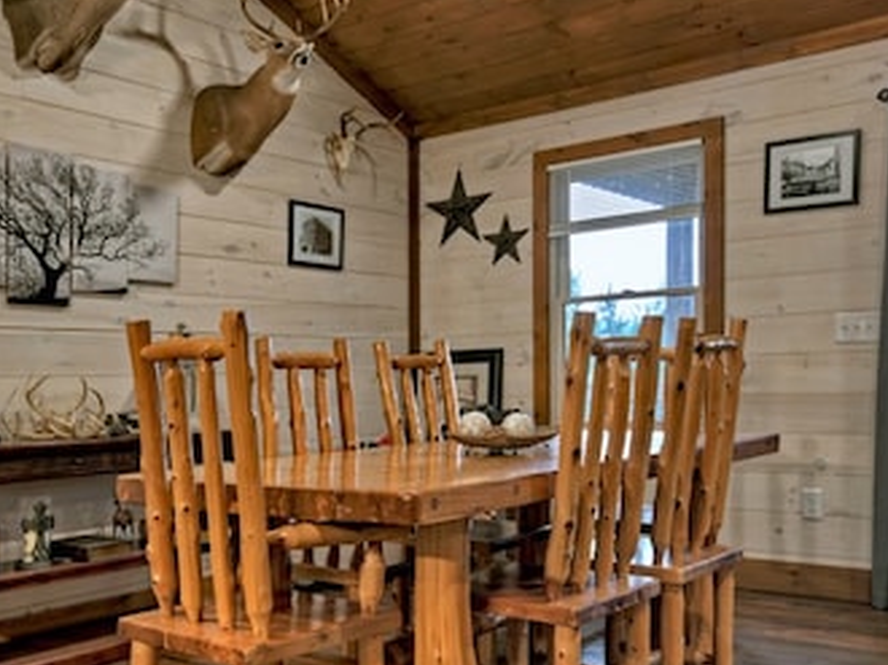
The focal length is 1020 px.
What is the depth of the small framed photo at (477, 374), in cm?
537.5
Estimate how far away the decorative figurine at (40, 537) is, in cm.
360.0
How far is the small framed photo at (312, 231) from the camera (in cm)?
498.8
